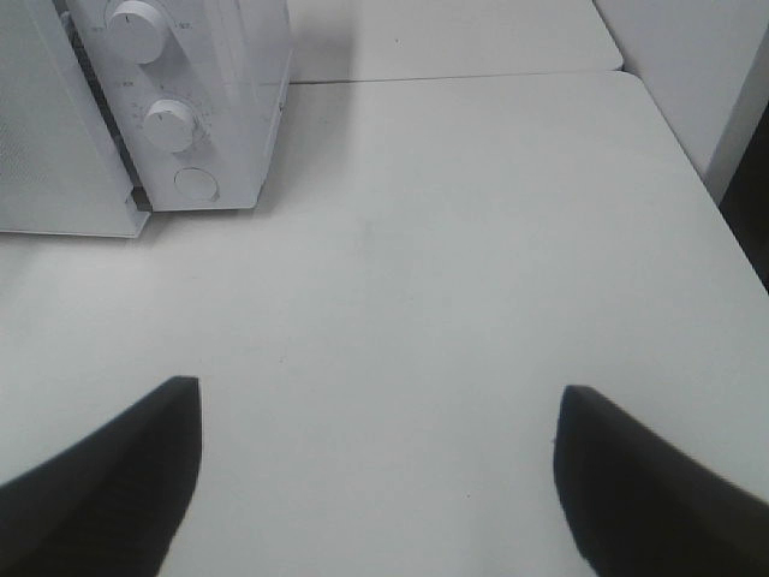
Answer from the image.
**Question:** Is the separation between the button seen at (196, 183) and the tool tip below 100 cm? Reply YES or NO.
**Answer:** YES

